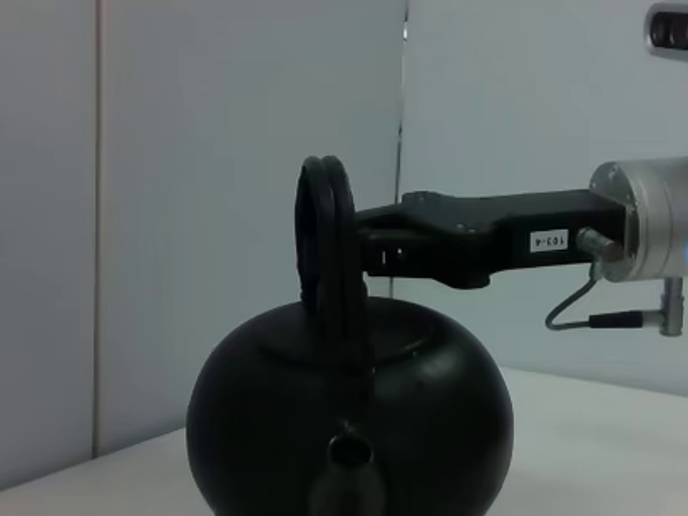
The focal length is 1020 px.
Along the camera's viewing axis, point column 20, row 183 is 0.567 m out.
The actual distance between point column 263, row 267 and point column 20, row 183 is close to 0.250 m.
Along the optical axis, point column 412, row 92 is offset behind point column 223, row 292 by 0.205 m.
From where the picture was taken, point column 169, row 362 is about 0.698 m away.
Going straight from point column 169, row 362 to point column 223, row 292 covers 0.072 m.
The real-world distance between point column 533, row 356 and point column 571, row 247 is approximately 0.493 m.
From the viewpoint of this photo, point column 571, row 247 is 0.446 m away.
